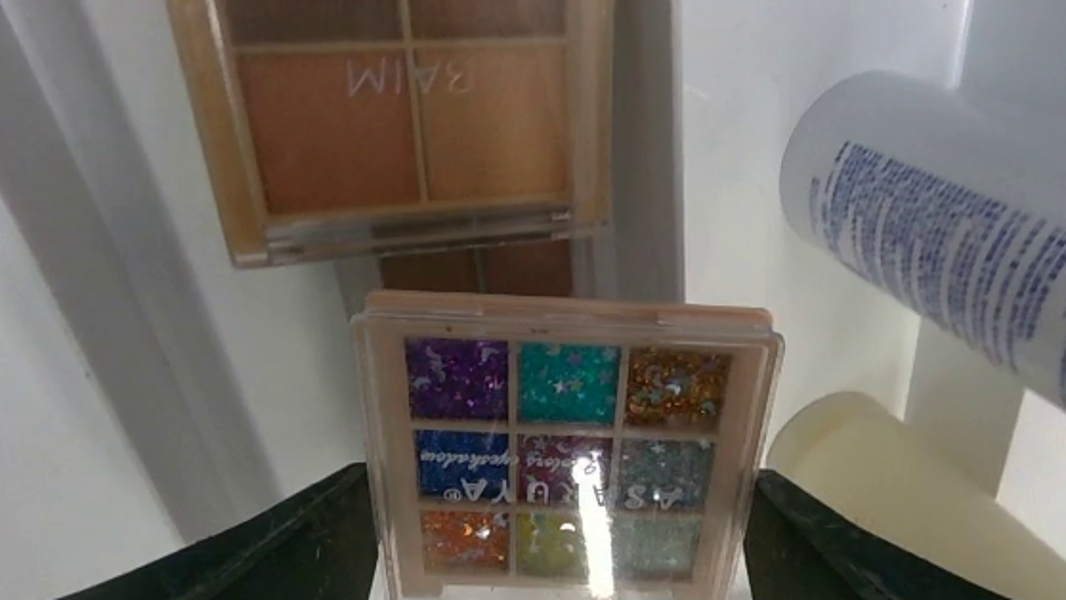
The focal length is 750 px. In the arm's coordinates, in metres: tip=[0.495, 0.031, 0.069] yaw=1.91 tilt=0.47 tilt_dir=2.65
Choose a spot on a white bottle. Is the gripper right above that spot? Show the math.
White bottle: pixel (1045, 239)
Where the gripper would land: (562, 480)
Offset right in the picture ≈ 0.068 m
Offset up in the picture ≈ 0.054 m
Picture right, in the arm's axes = (cos(yaw), sin(yaw)) = (cos(1.91), sin(1.91)) = (-0.333, 0.943)
Picture up, in the arm's axes = (-sin(yaw), cos(yaw)) = (-0.943, -0.333)
Move = offset right × picture right + offset up × picture up = 0.068 × (-0.333, 0.943) + 0.054 × (-0.943, -0.333) = (-0.074, 0.046) m
Target = tip + move = (0.495, 0.031) + (-0.074, 0.046) = (0.421, 0.077) m
Distance to move = √((-0.074)² + 0.046²) = 0.087 m
Lined up (within 0.02 m)? 0.087 ≥ 0.02, so no
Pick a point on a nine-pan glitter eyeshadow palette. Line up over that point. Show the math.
Nine-pan glitter eyeshadow palette: pixel (566, 450)
Where the gripper would land: (562, 480)
Offset right in the picture ≈ -0.002 m
Offset up in the picture ≈ 0.016 m
Picture right, in the arm's axes = (cos(yaw), sin(yaw)) = (cos(1.91), sin(1.91)) = (-0.333, 0.943)
Picture up, in the arm's axes = (-sin(yaw), cos(yaw)) = (-0.943, -0.333)
Move = offset right × picture right + offset up × picture up = -0.002 × (-0.333, 0.943) + 0.016 × (-0.943, -0.333) = (-0.014, -0.007) m
Target = tip + move = (0.495, 0.031) + (-0.014, -0.007) = (0.481, 0.024) m
Distance to move = √((-0.014)² + (-0.007)²) = 0.016 m
Lined up already (within 0.02 m)? 0.016 < 0.02, so yes
